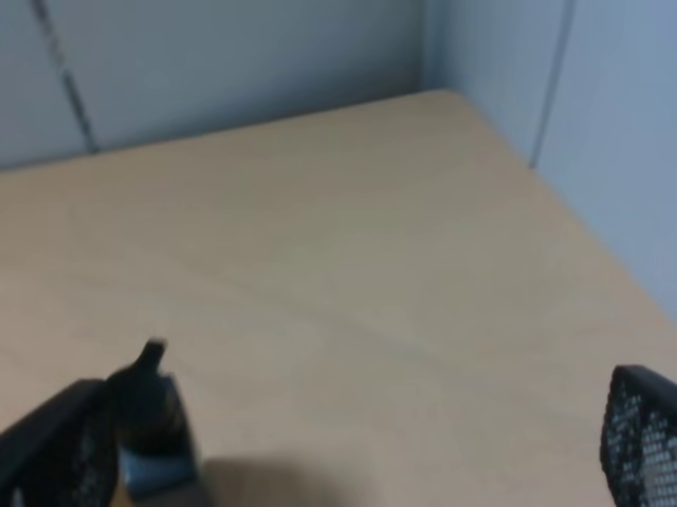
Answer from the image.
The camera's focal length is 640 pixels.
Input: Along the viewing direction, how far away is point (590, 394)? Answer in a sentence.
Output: The camera is separated from point (590, 394) by 42.6cm.
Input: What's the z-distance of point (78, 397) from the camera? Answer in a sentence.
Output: The distance from the camera to point (78, 397) is 10.6cm.
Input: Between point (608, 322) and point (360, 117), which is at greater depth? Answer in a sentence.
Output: Comparing point (608, 322) with point (360, 117), the object at greater depth is point (360, 117).
